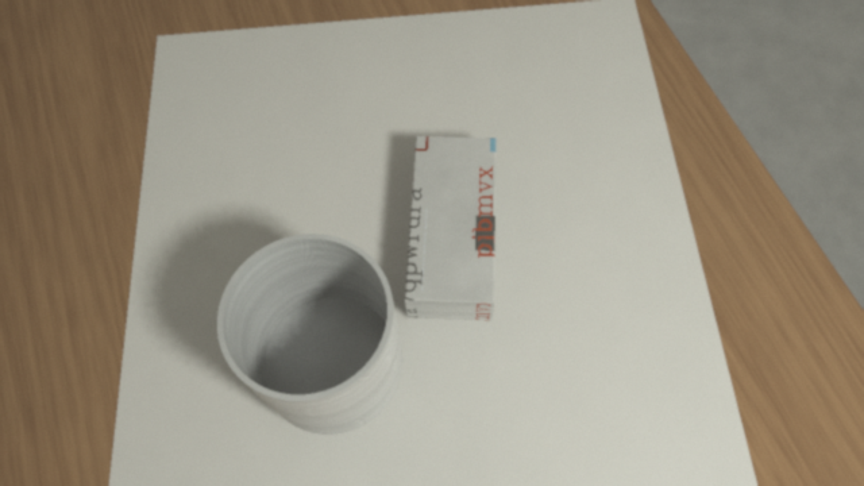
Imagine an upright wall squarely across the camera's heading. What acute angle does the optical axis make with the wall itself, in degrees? 25
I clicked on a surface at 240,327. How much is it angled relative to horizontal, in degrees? 89
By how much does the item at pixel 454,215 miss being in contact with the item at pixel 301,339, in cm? 1
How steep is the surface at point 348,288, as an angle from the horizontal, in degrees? 89
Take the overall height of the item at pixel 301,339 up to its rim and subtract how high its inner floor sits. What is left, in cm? 7
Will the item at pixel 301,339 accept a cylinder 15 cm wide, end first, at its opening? Nope
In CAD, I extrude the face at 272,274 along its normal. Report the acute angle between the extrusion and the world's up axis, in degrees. 89
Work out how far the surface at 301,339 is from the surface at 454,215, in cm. 10
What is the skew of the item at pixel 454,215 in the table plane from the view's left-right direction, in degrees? 87
